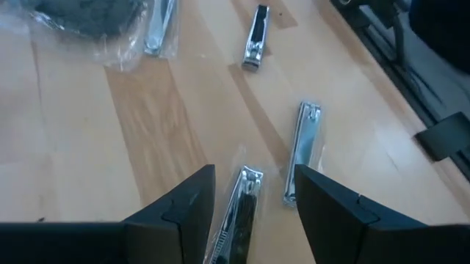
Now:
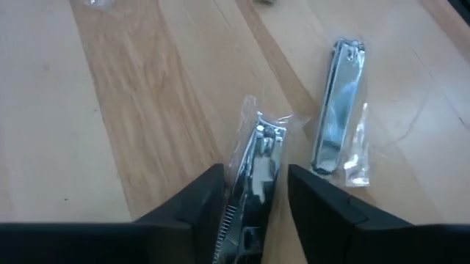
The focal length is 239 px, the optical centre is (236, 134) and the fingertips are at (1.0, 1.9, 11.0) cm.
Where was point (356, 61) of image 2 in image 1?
[314, 118]
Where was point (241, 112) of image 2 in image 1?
[233, 158]
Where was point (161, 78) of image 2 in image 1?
[173, 127]
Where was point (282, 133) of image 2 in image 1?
[260, 176]
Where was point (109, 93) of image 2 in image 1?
[133, 138]
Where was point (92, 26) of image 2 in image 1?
[121, 87]
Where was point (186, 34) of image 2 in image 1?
[191, 93]
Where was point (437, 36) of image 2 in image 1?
[373, 100]
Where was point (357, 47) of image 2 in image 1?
[315, 108]
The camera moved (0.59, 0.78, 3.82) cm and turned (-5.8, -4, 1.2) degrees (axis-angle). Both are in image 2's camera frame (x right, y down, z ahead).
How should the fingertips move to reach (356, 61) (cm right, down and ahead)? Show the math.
In image 1: (314, 118)
Lens distortion: small
With the camera's turn undone = (314, 118) rotated by (5.8, 4, -1.2) degrees = (333, 91)
Disparity in y = 91 − 61 = 30 px
Pixels from centre = 91 − 134 = -43 px
Depth = (focal length × move down − pixels from centre × move ahead) ÷ disparity = (239 × 0.78 − (-43) × 3.82) ÷ 30 = (186.42 − (-164.26)) ÷ 30 = 350.68 ÷ 30 = 11.7 cm
Right of the camera = (x − centre x) × depth ÷ focal length = (356 − 236) × 11.7 ÷ 239 = 5.9 cm
Down from the camera = (y − centre y) × depth ÷ focal length = (61 − 134) × 11.7 ÷ 239 = -3.6 cm
Offset = (right, down, depth) − fingertips = (5.9, -3.6, 11.7) − (1.0, 1.9, 11.0) = (4.9, -5.5, 0.7) cm
Would closing now pinch that exact spot? no
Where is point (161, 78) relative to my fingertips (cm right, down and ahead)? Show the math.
In image 1: (173, 127)
Lens distortion: small
With the camera's turn undone = (173, 127) rotated by (5.8, 4, -1.2) degrees = (190, 104)
Disparity in x = 190 − 161 = 29 px
Pixels from centre = 190 − 236 = -46 px
Depth = (focal length × move right − pixels from centre × move ahead) ÷ disparity = (239 × 0.59 − (-46) × 3.82) ÷ 29 = (141.01 − (-175.72)) ÷ 29 = 316.73 ÷ 29 = 10.9 cm
Right of the camera = (x − centre x) × depth ÷ focal length = (161 − 236) × 10.9 ÷ 239 = -3.4 cm
Down from the camera = (y − centre y) × depth ÷ focal length = (78 − 134) × 10.9 ÷ 239 = -2.6 cm
Offset = (right, down, depth) − fingertips = (-3.4, -2.6, 10.9) − (1.0, 1.9, 11.0) = (-4.4, -4.5, -0.1) cm
Would closing now pinch that exact spot? no
